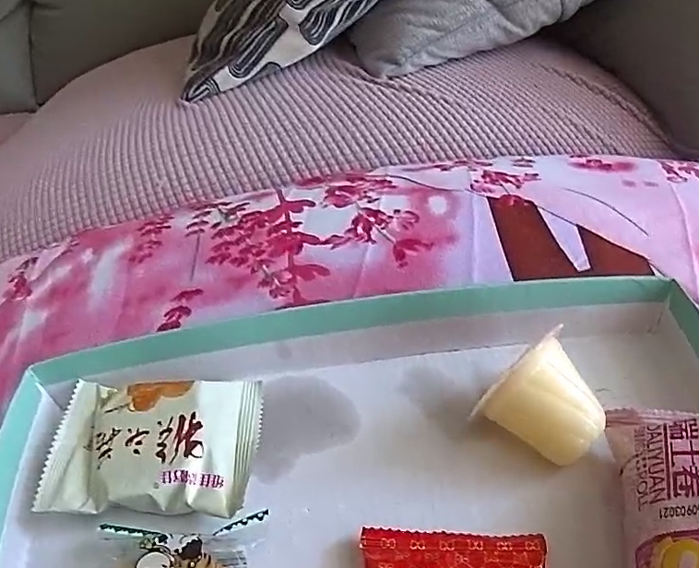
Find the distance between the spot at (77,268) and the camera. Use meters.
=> 0.326 meters.
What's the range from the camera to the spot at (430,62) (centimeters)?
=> 46.8 centimeters.
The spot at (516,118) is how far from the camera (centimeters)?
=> 41.9 centimeters.
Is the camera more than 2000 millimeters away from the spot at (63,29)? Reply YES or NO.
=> NO.
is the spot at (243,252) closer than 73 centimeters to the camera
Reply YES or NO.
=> YES.
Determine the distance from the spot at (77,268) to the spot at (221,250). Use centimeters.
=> 9.7 centimeters.
